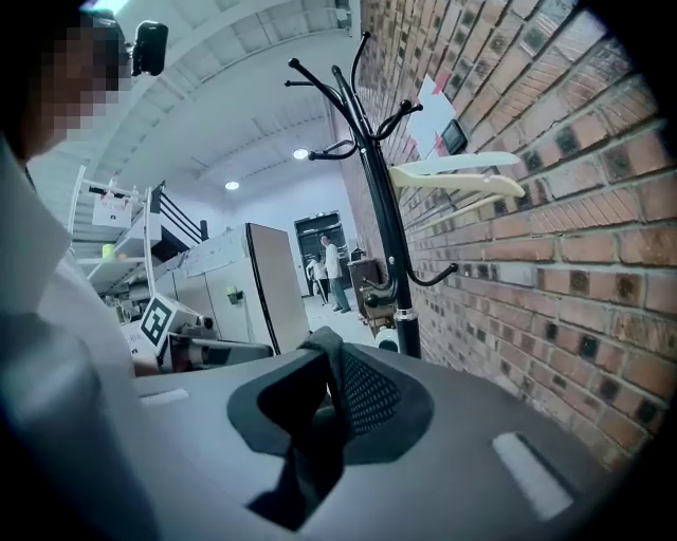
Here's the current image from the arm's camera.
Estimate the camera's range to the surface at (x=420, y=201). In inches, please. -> It's roughly 28.7 in from the lens.
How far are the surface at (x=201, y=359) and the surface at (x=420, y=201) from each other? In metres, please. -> About 0.942 m apart.
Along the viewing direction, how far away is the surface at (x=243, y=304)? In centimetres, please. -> The camera is 173.5 cm from the surface at (x=243, y=304).
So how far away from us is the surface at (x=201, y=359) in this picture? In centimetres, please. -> 13.9 cm from the camera.
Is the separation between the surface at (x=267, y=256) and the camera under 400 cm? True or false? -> True
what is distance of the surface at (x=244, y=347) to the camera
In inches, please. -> It's 6.5 in away.
